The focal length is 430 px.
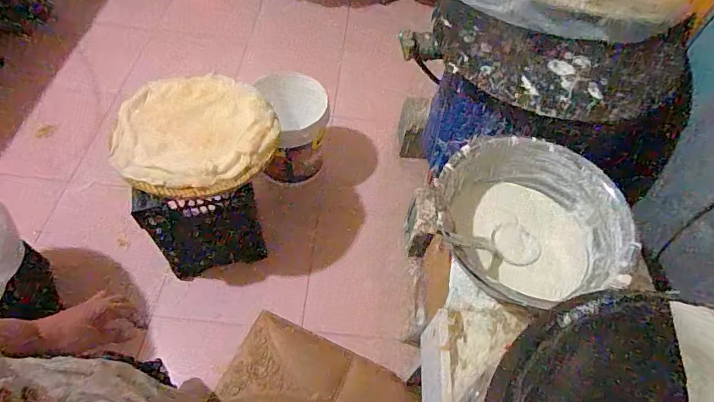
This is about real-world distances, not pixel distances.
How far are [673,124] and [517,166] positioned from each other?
0.331 metres

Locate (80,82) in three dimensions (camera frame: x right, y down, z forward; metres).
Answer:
(-1.298, -0.555, 1.996)

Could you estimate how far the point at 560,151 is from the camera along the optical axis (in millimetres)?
991

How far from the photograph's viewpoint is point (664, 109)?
94.7 cm

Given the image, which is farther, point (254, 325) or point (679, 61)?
point (254, 325)

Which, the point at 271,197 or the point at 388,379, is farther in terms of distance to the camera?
the point at 271,197

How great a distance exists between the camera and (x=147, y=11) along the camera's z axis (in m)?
2.343

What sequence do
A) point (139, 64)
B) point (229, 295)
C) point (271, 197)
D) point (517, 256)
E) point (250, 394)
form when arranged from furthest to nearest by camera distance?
1. point (139, 64)
2. point (271, 197)
3. point (229, 295)
4. point (250, 394)
5. point (517, 256)

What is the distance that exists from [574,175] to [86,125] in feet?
6.357

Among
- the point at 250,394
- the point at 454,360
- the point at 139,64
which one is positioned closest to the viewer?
the point at 454,360

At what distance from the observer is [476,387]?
2.363 ft

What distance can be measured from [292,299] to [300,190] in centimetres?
46.2

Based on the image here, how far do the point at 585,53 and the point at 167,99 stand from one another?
3.778ft

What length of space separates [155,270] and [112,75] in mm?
1296

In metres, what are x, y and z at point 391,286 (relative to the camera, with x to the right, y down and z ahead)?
(0.125, 0.307, 1.520)

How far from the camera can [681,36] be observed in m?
1.044

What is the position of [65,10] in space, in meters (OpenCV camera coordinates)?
(-1.341, -0.875, 1.956)

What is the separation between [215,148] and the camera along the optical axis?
3.929ft

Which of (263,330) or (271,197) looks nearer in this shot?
(263,330)

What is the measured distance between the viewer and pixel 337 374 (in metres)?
1.339

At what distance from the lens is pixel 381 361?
4.377ft

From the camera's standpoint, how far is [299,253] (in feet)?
5.230

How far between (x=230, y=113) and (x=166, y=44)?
1423 millimetres
